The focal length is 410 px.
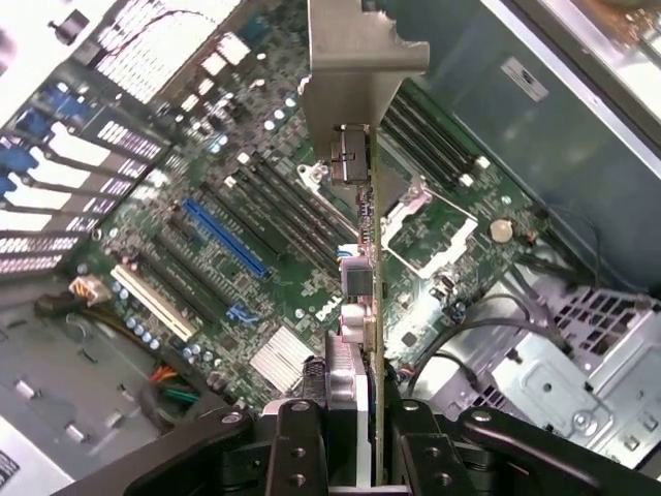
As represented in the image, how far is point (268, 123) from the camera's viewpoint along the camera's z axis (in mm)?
340

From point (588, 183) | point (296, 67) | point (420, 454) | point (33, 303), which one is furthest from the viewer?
point (296, 67)

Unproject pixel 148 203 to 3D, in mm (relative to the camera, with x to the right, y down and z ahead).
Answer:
(-156, -43, 349)

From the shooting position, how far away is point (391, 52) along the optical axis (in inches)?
3.47

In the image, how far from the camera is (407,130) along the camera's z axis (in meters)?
0.346

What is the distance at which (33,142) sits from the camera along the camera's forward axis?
234 millimetres

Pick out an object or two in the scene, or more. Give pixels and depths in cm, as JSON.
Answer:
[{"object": "motherboard", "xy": [258, 279], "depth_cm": 35.2}]

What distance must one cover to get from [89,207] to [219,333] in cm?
14.5

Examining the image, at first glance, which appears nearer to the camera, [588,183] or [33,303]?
[588,183]

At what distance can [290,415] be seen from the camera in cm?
10.0

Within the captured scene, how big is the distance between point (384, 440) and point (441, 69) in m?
0.280

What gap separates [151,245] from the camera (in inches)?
13.81

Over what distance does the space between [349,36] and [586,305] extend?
34.3 centimetres

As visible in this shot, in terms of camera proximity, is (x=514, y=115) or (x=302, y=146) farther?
(x=302, y=146)

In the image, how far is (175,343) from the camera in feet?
1.145

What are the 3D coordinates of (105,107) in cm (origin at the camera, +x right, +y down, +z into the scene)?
(-13.4, -8.7, 24.2)

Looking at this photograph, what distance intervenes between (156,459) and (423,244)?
0.299 metres

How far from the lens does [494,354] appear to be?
365 millimetres
